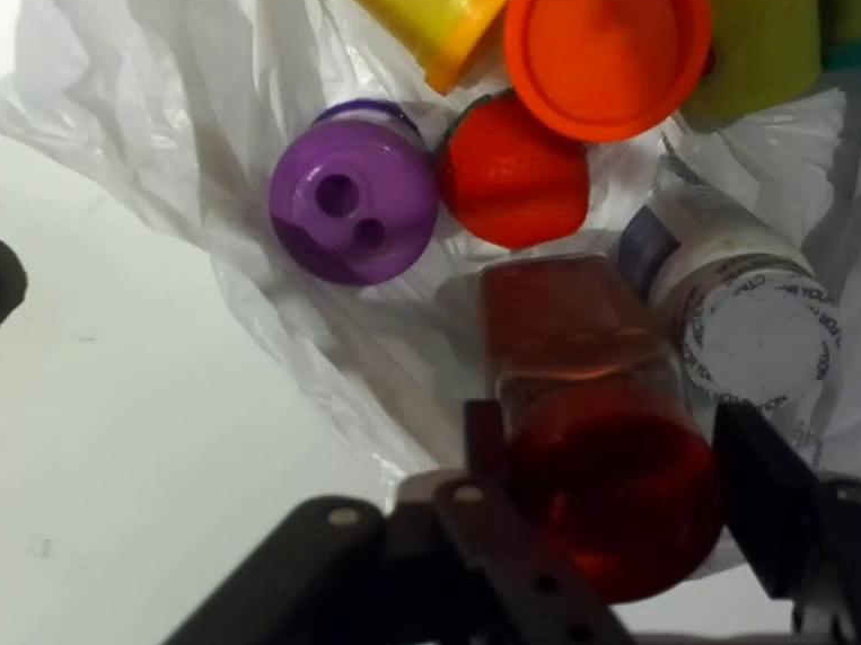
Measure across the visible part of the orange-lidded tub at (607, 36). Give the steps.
True size ≈ 5.1 cm
Edge pixels: (503, 36), (710, 36)
Size in pixels = 710 − 503 = 207 px
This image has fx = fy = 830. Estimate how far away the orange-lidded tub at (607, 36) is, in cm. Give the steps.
Depth = focal length × true size / size in pixels = 830 × 5.1 / 207 = 20.4 cm
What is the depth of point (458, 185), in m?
0.240
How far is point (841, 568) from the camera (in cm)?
10.0
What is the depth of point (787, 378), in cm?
21.2
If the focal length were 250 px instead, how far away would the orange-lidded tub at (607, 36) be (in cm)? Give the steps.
Depth = focal length × true size / size in pixels = 250 × 5.1 / 207 = 6.2 cm
